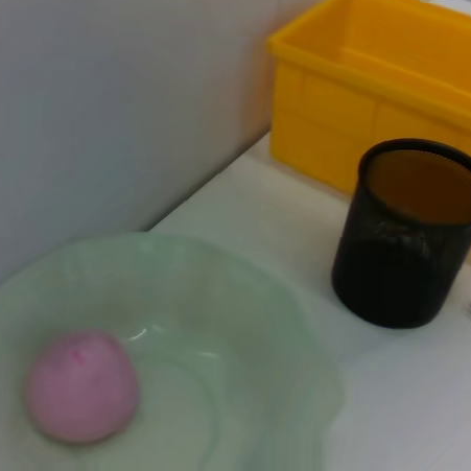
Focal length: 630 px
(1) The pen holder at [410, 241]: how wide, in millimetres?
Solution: 77 millimetres.
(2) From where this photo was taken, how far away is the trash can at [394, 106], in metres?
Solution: 0.455 metres.
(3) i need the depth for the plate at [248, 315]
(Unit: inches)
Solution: 15.8 inches.
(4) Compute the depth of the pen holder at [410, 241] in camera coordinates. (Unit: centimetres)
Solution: 38.6 centimetres.
